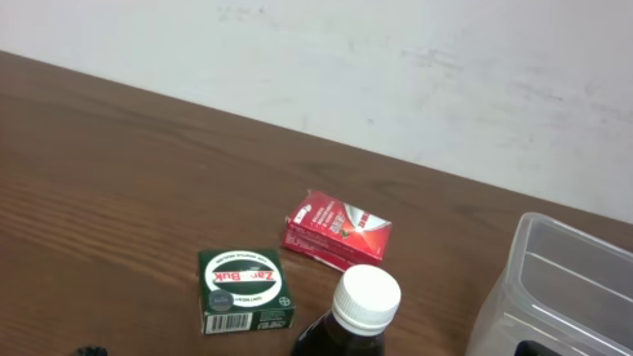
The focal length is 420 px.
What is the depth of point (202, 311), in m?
0.28
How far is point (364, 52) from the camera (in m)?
0.52
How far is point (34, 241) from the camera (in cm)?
32.3
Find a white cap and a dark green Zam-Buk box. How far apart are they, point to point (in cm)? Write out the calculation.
White cap: pixel (368, 293), depth ≈ 19.5 cm
Dark green Zam-Buk box: pixel (244, 292), depth ≈ 29.5 cm
Gap in the image plane ≈ 7.3 cm
Depth gap = 29.5 - 19.5 = 10.0 cm
Total distance = sqrt(gap in the image plane^2 + depth gap^2) = sqrt(7.3^2 + 10.0^2) = 12.4 cm
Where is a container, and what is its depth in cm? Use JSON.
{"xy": [584, 299], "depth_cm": 31.1}
